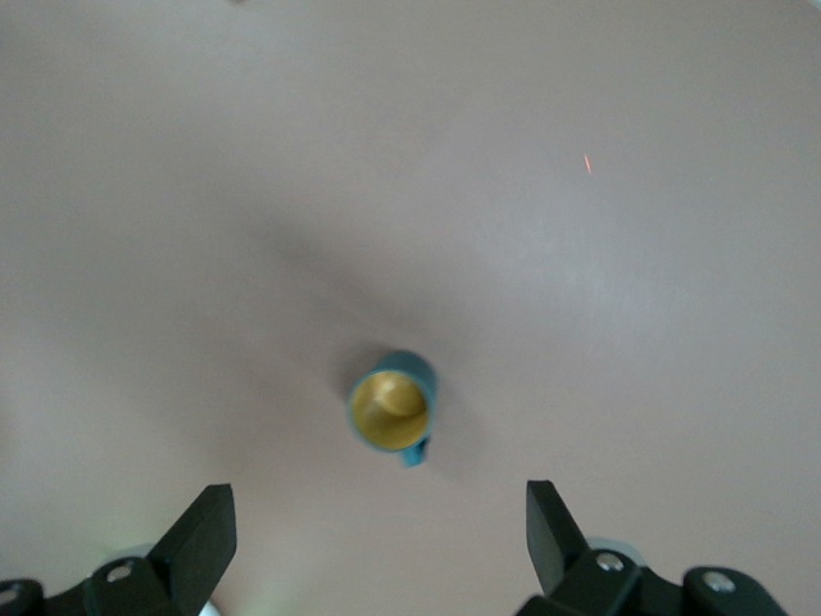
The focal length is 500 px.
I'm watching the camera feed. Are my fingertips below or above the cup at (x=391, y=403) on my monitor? below
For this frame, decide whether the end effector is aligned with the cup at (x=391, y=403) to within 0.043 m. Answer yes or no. no
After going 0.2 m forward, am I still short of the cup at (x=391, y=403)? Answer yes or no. yes
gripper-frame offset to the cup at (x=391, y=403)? left 0.010 m / down 0.088 m / forward 0.379 m
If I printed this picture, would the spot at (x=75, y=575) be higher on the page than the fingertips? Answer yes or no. no
